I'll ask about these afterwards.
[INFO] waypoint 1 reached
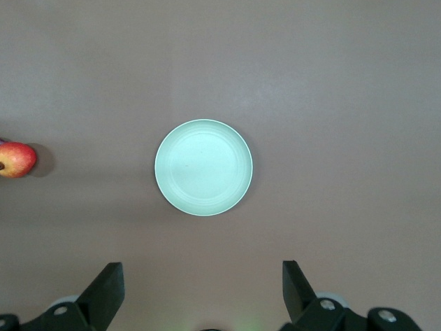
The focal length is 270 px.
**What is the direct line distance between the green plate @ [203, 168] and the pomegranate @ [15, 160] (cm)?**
40.6cm.

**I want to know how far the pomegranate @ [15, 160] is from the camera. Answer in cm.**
57.7cm.

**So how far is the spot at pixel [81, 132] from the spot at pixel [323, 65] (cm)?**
58.1cm.

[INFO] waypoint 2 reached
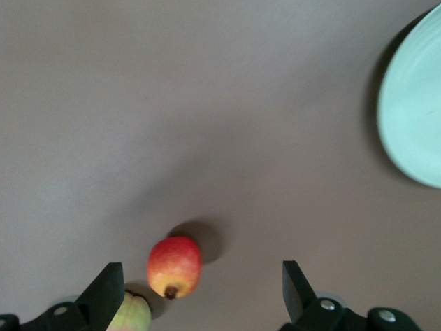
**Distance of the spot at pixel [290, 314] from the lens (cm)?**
13.4cm.

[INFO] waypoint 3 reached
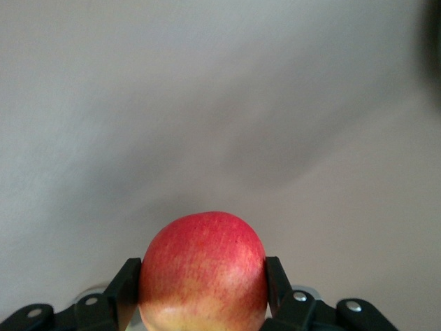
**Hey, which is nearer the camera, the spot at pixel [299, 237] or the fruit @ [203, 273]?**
The fruit @ [203, 273].

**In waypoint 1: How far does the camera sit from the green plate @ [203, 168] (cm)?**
64.1cm.

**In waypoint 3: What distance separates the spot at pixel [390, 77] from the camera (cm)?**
24.4cm.

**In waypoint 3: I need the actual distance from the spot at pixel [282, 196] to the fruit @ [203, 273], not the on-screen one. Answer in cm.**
18.1cm.

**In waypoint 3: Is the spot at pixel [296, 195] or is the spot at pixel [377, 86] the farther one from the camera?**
The spot at pixel [296, 195].

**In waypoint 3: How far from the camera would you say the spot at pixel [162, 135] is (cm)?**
25.2cm.

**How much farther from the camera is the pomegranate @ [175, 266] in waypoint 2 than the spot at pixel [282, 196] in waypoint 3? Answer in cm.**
6.9cm.

